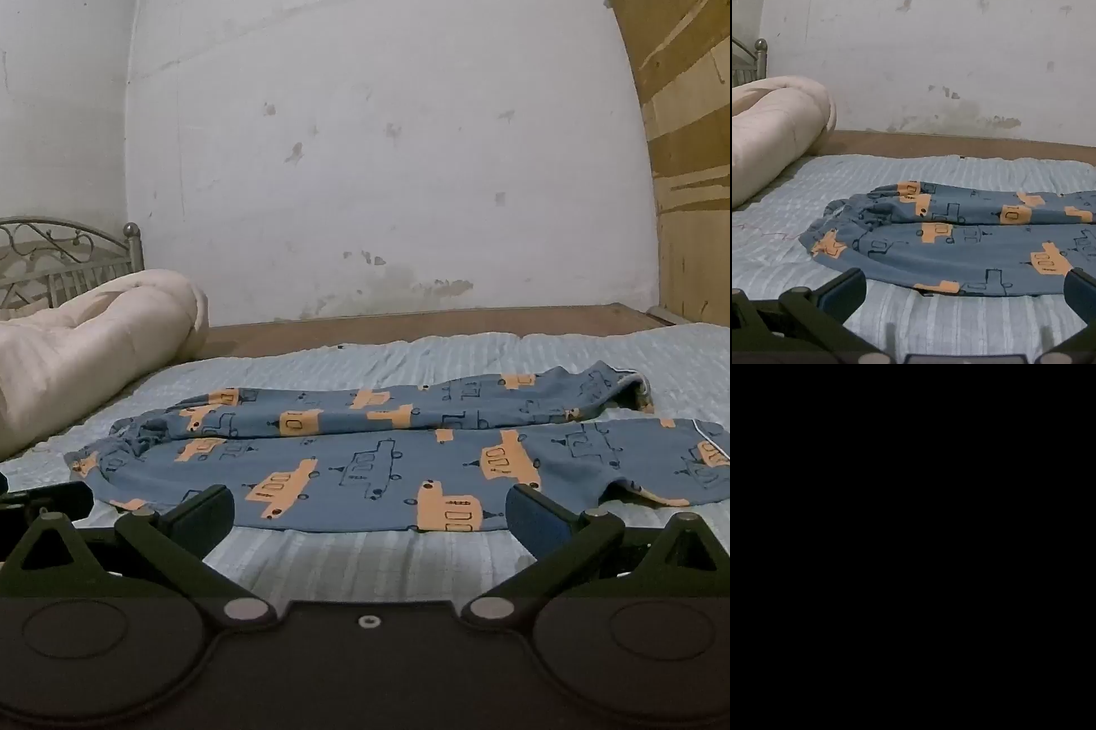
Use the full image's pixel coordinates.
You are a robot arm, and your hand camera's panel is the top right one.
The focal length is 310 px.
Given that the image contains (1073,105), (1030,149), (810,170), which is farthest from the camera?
(1073,105)

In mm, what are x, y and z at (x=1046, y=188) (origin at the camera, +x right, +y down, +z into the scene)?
(251, 11, 551)

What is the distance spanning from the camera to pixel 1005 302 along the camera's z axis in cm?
21.6

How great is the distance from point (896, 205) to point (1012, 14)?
1.363m

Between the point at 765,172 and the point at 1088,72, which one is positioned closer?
the point at 765,172

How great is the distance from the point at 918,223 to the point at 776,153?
361 mm

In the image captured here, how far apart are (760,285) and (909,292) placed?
131 millimetres

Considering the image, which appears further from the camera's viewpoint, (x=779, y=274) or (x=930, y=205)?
(x=930, y=205)

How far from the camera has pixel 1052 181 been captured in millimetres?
578

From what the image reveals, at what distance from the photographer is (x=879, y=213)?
38.5 cm

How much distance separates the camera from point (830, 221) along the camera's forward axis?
35.1 cm

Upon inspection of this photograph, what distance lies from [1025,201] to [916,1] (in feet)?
4.416

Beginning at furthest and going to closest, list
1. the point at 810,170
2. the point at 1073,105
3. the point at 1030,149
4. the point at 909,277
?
the point at 1073,105
the point at 1030,149
the point at 810,170
the point at 909,277

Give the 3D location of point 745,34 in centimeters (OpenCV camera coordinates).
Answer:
(-102.3, -85.4, 147.4)

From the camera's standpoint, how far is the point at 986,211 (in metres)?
0.381

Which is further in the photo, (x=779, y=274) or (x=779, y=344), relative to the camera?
(x=779, y=274)

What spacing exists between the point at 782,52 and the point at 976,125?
1.228m

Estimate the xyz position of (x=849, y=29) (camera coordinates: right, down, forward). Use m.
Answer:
(-0.378, -0.820, 1.513)

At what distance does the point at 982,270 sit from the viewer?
0.854ft

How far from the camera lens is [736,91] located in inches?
34.81

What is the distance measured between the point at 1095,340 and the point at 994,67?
1527 millimetres

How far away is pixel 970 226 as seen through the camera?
37.4cm

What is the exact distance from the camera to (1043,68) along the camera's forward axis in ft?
4.465
